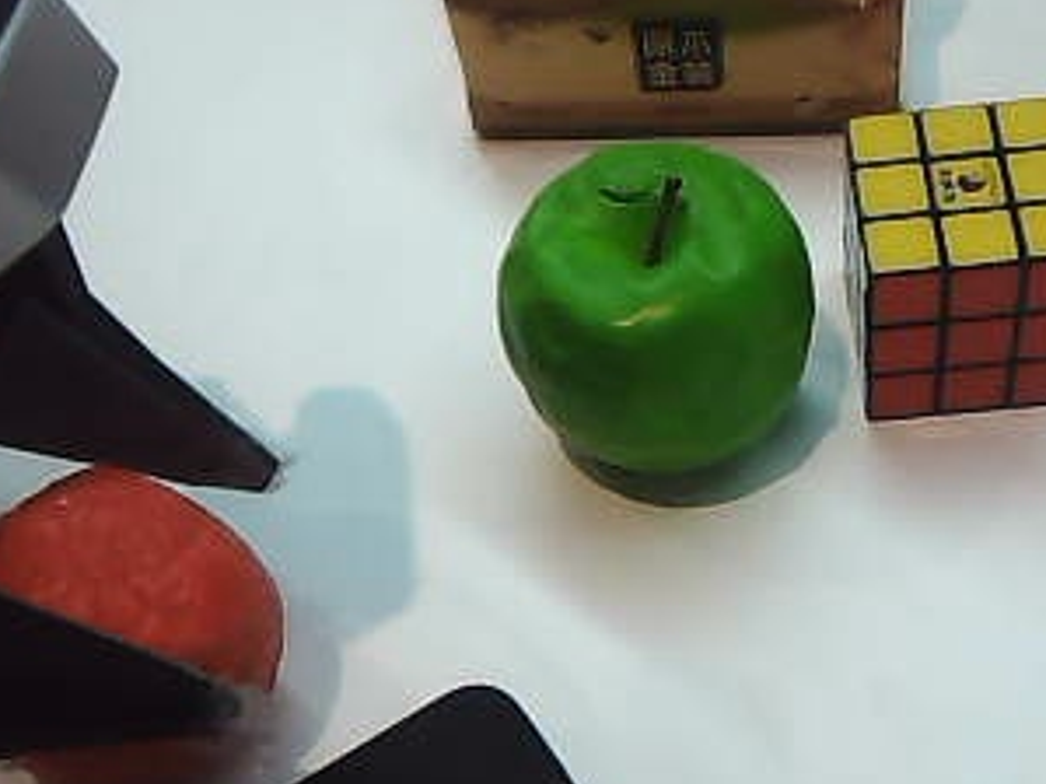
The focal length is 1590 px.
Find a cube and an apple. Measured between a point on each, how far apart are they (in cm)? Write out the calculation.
Cube: at (974, 243), depth ≈ 38.8 cm
Apple: at (655, 295), depth ≈ 37.3 cm
Gap in the image plane ≈ 7.9 cm
Depth gap = 38.8 - 37.3 = 1.5 cm
Straight-line distance = sqrt(gap in the image plane^2 + depth gap^2) = sqrt(7.9^2 + 1.5^2) = 8.0 cm
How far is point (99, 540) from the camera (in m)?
0.34
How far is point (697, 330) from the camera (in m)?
0.37
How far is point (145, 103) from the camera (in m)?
0.53
